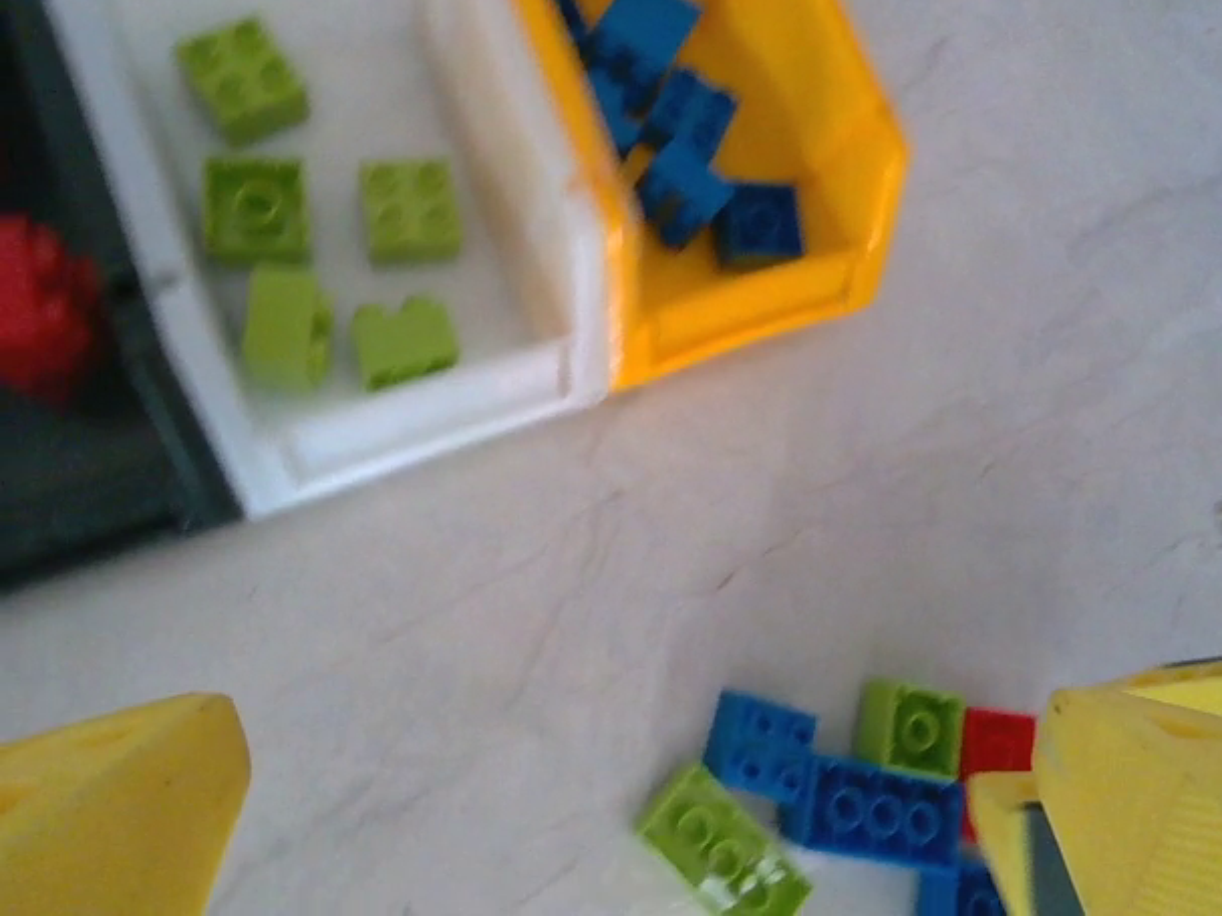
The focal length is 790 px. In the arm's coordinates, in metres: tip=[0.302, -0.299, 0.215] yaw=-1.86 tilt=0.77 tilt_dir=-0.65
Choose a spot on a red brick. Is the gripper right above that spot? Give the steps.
Red brick: at (45, 302)
Where the gripper would land: (450, 673)
Offset right in the image ≈ -0.114 m
Offset up in the image ≈ 0.095 m
Image right, in the arm's axes = (cos(yaw), sin(yaw)) = (cos(-1.86), sin(-1.86)) = (-0.285, -0.958)
Image up, in the arm's axes = (-sin(yaw), cos(yaw)) = (0.958, -0.285)
Move = offset right × image right + offset up × image up = -0.114 × (-0.285, -0.958) + 0.095 × (0.958, -0.285) = (0.123, 0.082) m
New position = tip + move = (0.302, -0.299) + (0.123, 0.082) = (0.425, -0.217) m
Distance to move = √(0.123² + 0.082²) = 0.148 m
Lined up (within 0.02 m)? 0.148 ≥ 0.02, so no
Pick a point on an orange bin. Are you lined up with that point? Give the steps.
Orange bin: at (749, 321)
Where the gripper would land: (450, 673)
Offset right in the image ≈ 0.096 m
Offset up in the image ≈ 0.125 m
Image right, in the arm's axes = (cos(yaw), sin(yaw)) = (cos(-1.86), sin(-1.86)) = (-0.285, -0.958)
Image up, in the arm's axes = (-sin(yaw), cos(yaw)) = (0.958, -0.285)
Move = offset right × image right + offset up × image up = 0.096 × (-0.285, -0.958) + 0.125 × (0.958, -0.285) = (0.092, -0.128) m
New position = tip + move = (0.302, -0.299) + (0.092, -0.128) = (0.394, -0.427) m
Distance to move = √(0.092² + (-0.128)²) = 0.158 m
Lined up (within 0.02 m)? 0.158 ≥ 0.02, so no
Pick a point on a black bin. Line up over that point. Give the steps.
Black bin: at (81, 482)
Where the gripper would land: (450, 673)
Offset right in the image ≈ -0.105 m
Offset up in the image ≈ 0.052 m
Image right, in the arm's axes = (cos(yaw), sin(yaw)) = (cos(-1.86), sin(-1.86)) = (-0.285, -0.958)
Image up, in the arm's axes = (-sin(yaw), cos(yaw)) = (0.958, -0.285)
Move = offset right × image right + offset up × image up = -0.105 × (-0.285, -0.958) + 0.052 × (0.958, -0.285) = (0.080, 0.086) m
New position = tip + move = (0.302, -0.299) + (0.080, 0.086) = (0.382, -0.213) m
Distance to move = √(0.080² + 0.086²) = 0.117 m
Lined up to begin with (within 0.02 m)? 0.117 ≥ 0.02, so no
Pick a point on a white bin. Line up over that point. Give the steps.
White bin: at (433, 409)
Where the gripper would land: (450, 673)
Offset right in the image ≈ -0.014 m
Offset up in the image ≈ 0.081 m
Image right, in the arm's axes = (cos(yaw), sin(yaw)) = (cos(-1.86), sin(-1.86)) = (-0.285, -0.958)
Image up, in the arm's axes = (-sin(yaw), cos(yaw)) = (0.958, -0.285)
Move = offset right × image right + offset up × image up = -0.014 × (-0.285, -0.958) + 0.081 × (0.958, -0.285) = (0.082, -0.010) m
New position = tip + move = (0.302, -0.299) + (0.082, -0.010) = (0.384, -0.309) m
Distance to move = √(0.082² + (-0.010)²) = 0.083 m
Lined up to begin with (within 0.02 m)? 0.083 ≥ 0.02, so no
